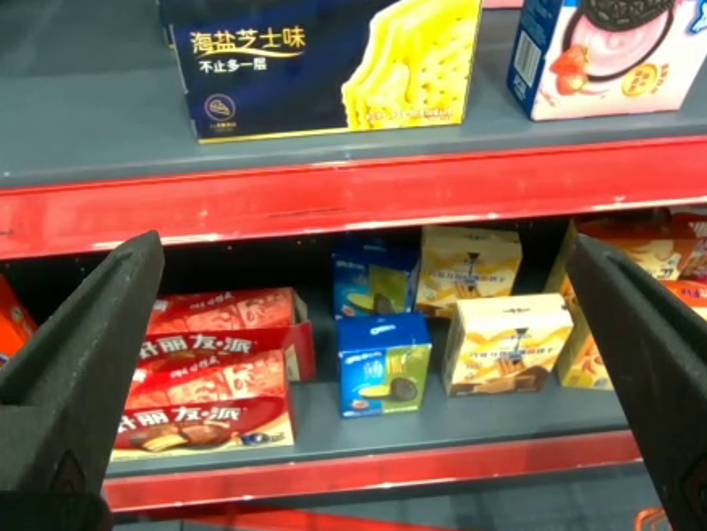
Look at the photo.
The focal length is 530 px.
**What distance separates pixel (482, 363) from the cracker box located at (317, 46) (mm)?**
400

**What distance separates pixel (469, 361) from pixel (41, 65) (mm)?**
455

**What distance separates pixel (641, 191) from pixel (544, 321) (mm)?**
242

